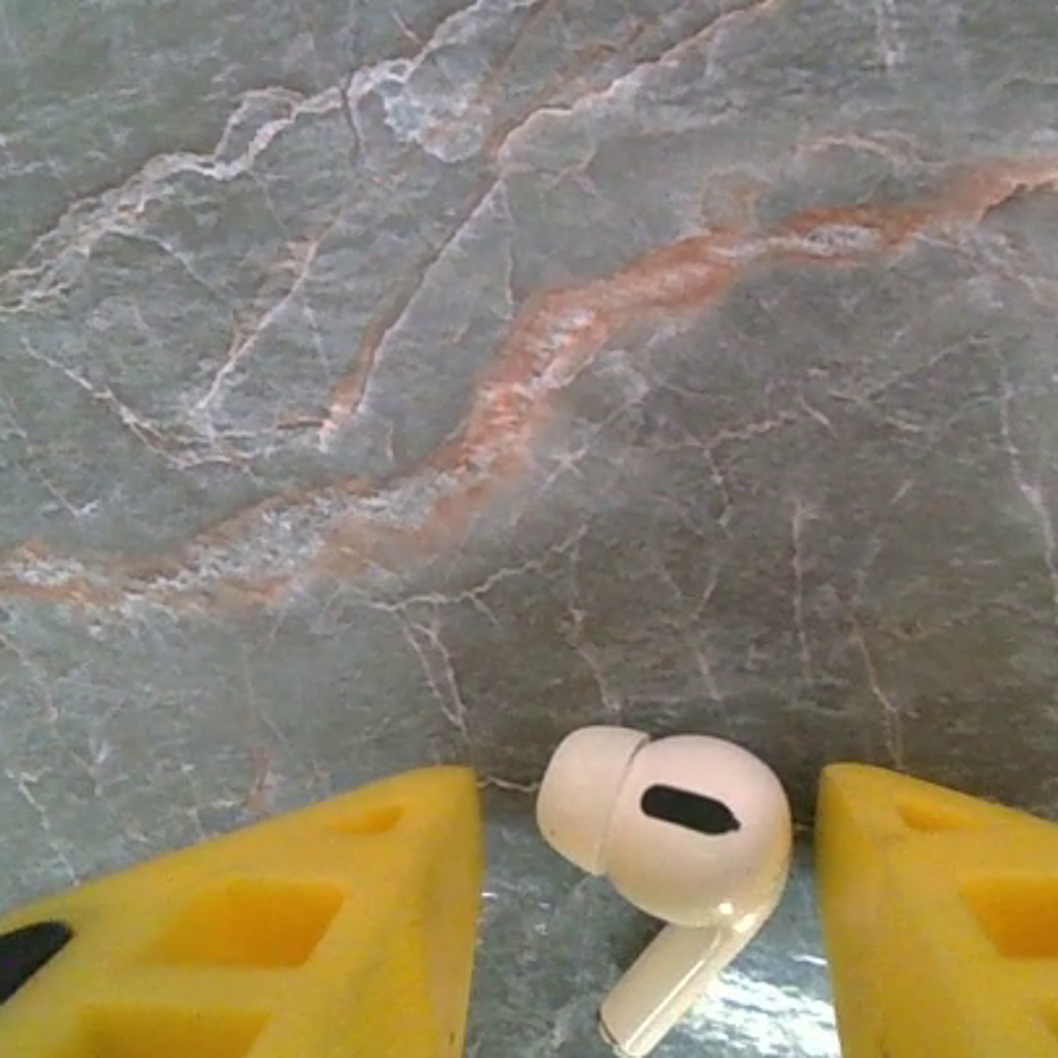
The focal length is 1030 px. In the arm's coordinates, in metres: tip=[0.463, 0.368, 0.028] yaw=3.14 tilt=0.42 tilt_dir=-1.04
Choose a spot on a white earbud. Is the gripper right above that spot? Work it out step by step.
White earbud: pixel (682, 815)
Where the gripper would land: (648, 811)
Offset right in the image ≈ 0.004 m
Offset up in the image ≈ 0.003 m
Image right, in the arm's axes = (cos(yaw), sin(yaw)) = (cos(3.14), sin(3.14)) = (-1.000, 0.002)
Image up, in the arm's axes = (-sin(yaw), cos(yaw)) = (-0.002, -1.000)
Move = offset right * image right + offset up * image up = 0.004 * (-1.000, 0.002) + 0.003 * (-0.002, -1.000) = (-0.004, -0.003) m
Target = tip + move = (0.463, 0.368) + (-0.004, -0.003) = (0.459, 0.365) m
Distance to move = sqrt((-0.004)^2 + (-0.003)^2) = 0.005 m
Lined up (within 0.02 m)? 0.005 < 0.02, so yes
